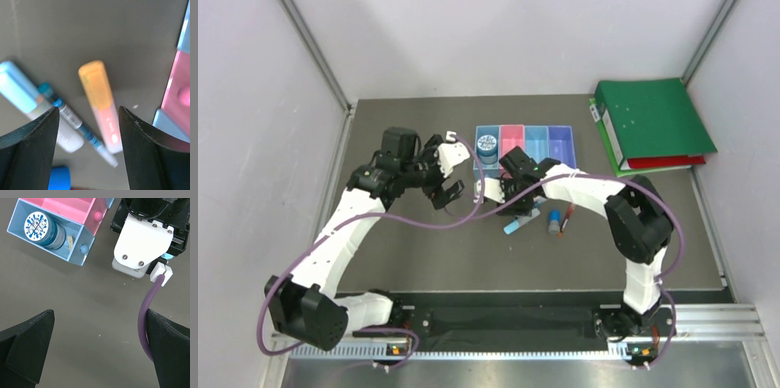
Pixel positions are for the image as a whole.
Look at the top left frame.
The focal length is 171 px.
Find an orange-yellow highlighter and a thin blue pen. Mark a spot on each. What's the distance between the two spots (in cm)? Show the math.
Orange-yellow highlighter: at (99, 103), depth ≈ 16.4 cm
Thin blue pen: at (76, 123), depth ≈ 17.8 cm
Difference in the image plane ≈ 3.3 cm
Depth difference = 17.8 − 16.4 = 1.4 cm
Distance = √(difference in the image plane² + depth difference²) = √(3.3² + 1.4²) = 3.6 cm
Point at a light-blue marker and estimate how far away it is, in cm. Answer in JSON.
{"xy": [25, 96], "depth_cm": 14.3}
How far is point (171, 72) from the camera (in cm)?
18.4
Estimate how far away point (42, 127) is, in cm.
9.9
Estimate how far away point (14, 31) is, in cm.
13.3
